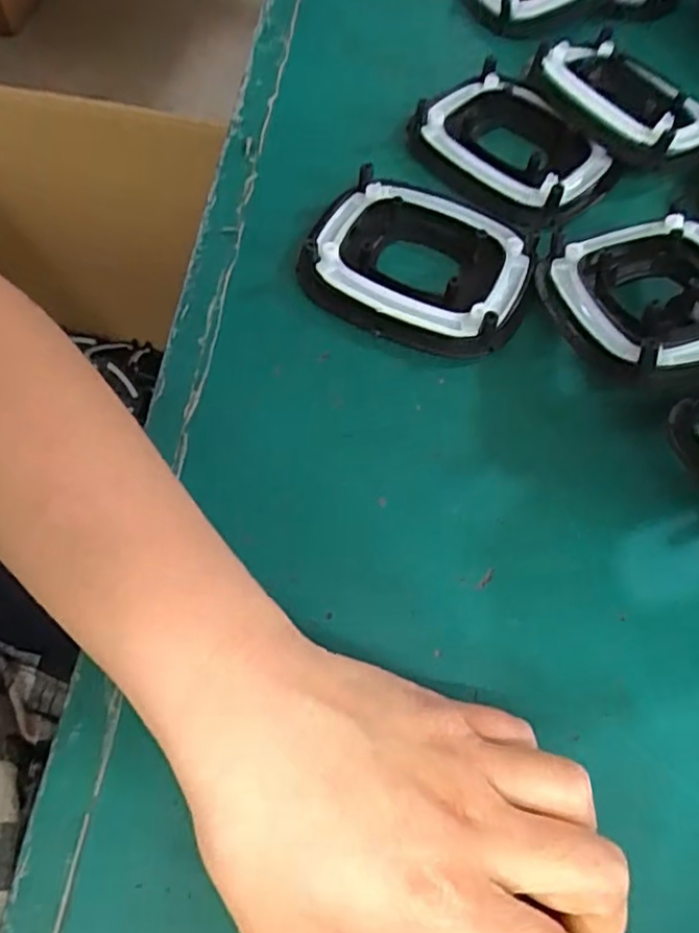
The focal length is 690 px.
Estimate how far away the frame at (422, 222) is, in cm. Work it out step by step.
Edge pixels: (314, 225), (523, 313)
Actual size ≈ 11.0 cm
Size in pixels = √((523 - 314)² + (313 - 225)²) = 227 px
Distance = focal length · actual size / size in pixels = 690 · 11.0 / 227 = 33.4 cm
